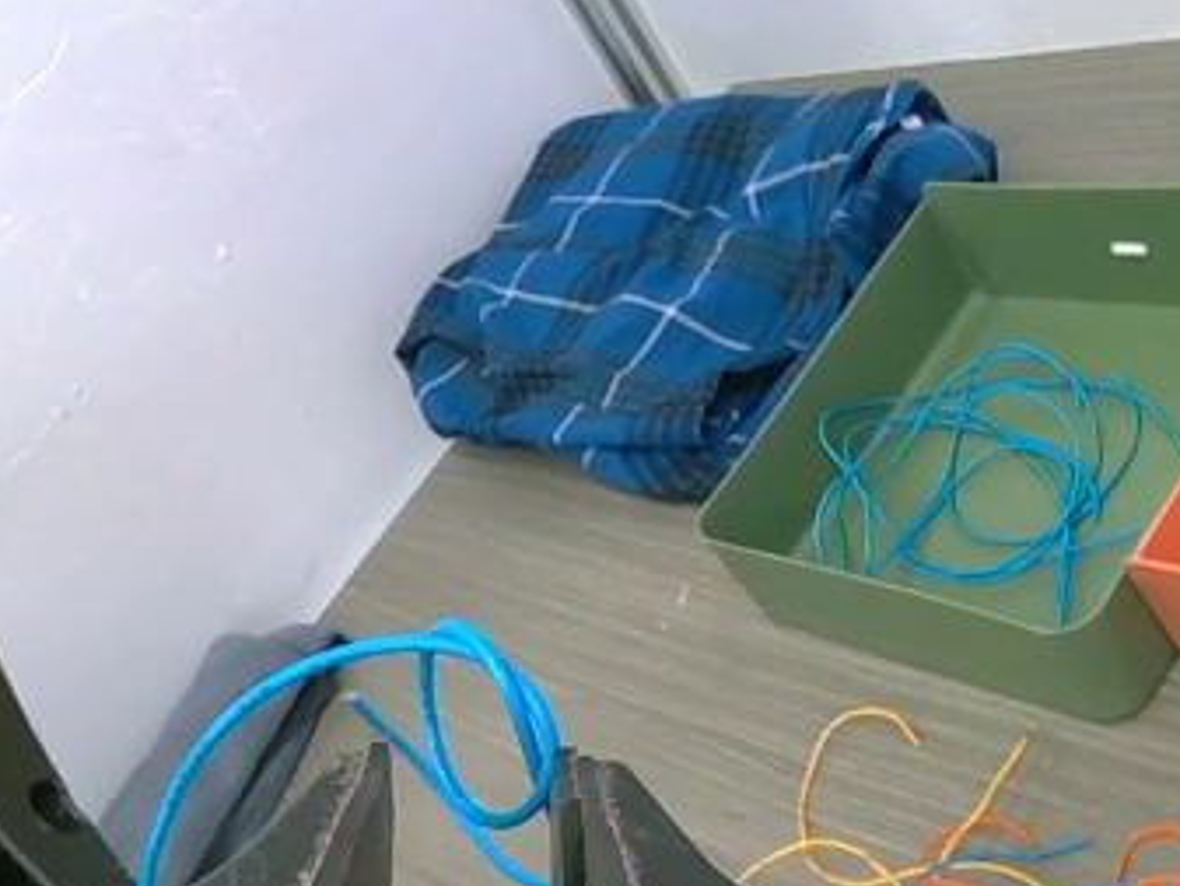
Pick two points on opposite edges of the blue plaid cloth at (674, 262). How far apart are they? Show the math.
Real size ≈ 24.7 cm
Endpoints: (513, 442), (825, 96)
Apparent size = sqrt((825 - 513)^2 + (442 - 96)^2) = 466 px
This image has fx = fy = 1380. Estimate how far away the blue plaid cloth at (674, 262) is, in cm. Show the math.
Depth = focal length * real size / apparent size = 1380 * 24.7 / 466 = 73.1 cm
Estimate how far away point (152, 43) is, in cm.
74.3
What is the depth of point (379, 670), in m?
0.741
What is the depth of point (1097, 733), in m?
0.474
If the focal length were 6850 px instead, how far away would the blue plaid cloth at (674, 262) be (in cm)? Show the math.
Depth = focal length * real size / apparent size = 6850 * 24.7 / 466 = 363.1 cm
